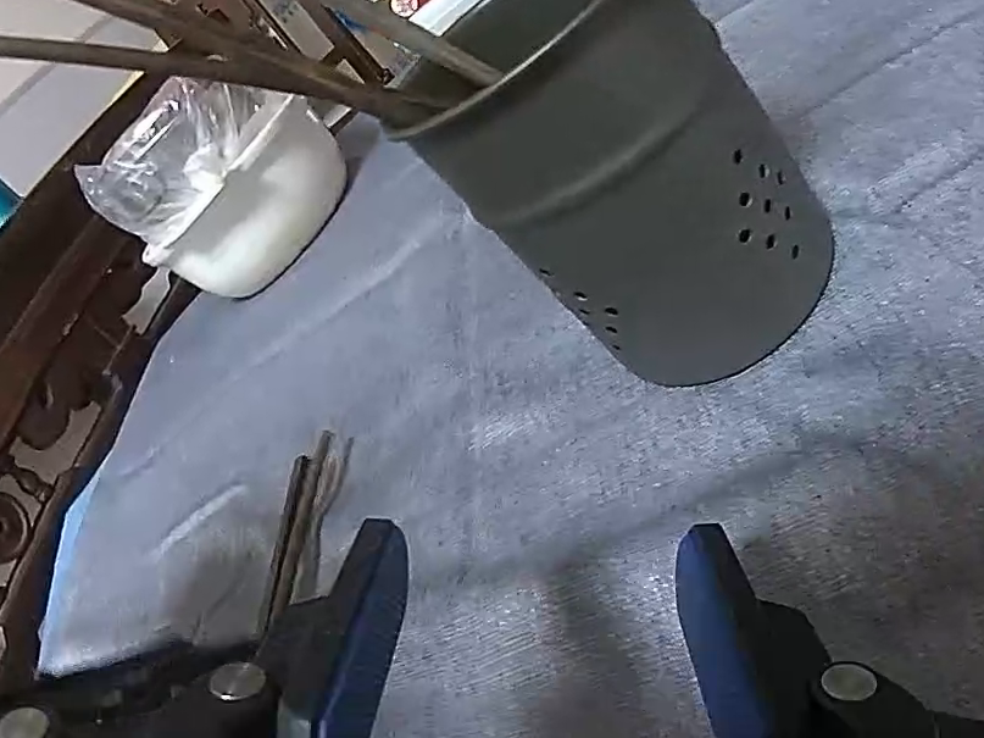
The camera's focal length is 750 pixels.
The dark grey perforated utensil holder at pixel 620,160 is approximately seven centimetres in width.
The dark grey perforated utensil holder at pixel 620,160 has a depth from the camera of fifteen centimetres.
